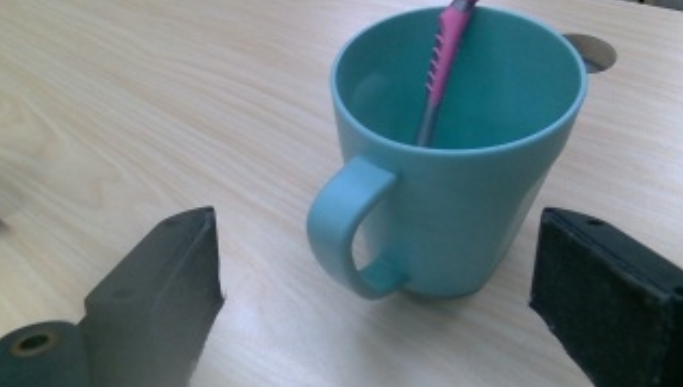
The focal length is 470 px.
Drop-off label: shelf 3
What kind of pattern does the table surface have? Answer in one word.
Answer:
Woodgrain
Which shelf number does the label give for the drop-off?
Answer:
Shelf 3
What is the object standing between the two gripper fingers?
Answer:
It is a teal mug with a handle.
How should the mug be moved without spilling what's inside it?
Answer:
Keep it upright and lift gently.
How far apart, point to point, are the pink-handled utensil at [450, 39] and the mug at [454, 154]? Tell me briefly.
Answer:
Looks like 6.9 centimetres.
